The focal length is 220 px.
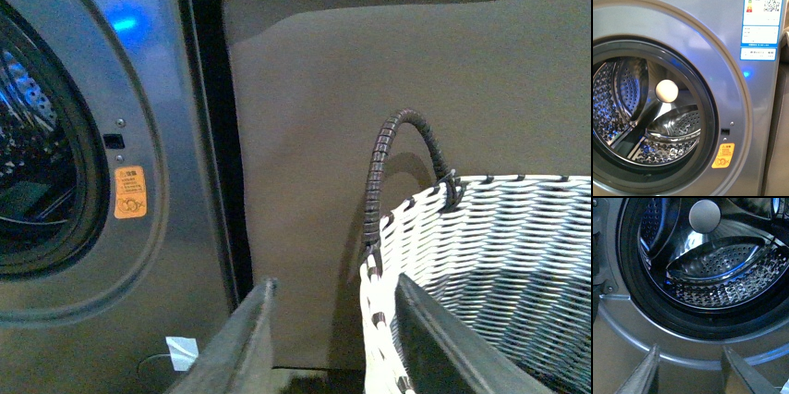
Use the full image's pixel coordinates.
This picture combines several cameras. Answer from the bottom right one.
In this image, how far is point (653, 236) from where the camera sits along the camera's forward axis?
862 mm

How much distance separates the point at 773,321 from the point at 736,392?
1.400 ft

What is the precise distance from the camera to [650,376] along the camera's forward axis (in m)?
0.07

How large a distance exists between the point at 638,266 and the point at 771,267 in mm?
538

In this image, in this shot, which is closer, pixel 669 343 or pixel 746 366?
pixel 746 366

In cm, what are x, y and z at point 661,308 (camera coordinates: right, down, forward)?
(-6.3, 2.8, 46.3)

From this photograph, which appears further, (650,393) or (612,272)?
(612,272)

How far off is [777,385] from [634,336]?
15.35 inches

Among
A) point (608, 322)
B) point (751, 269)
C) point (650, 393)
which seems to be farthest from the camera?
point (751, 269)

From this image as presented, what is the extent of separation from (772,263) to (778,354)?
386 millimetres

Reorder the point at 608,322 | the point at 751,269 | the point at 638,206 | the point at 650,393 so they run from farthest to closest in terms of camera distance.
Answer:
the point at 751,269 > the point at 608,322 > the point at 638,206 > the point at 650,393

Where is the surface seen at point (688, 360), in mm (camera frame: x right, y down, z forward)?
(-6, 155, 515)

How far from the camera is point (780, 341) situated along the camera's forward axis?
49.9 cm

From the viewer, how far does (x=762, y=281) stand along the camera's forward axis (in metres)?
0.77

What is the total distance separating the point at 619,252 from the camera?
379 mm

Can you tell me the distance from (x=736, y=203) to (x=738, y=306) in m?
0.45

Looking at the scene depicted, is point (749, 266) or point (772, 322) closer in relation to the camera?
point (772, 322)

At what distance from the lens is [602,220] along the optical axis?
345 mm

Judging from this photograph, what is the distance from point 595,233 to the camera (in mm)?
344

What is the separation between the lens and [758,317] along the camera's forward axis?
0.48m

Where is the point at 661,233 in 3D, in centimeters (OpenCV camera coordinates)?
(-11.6, -24.3, 86.1)

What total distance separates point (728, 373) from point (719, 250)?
2.753 feet

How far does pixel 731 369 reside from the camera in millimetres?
86
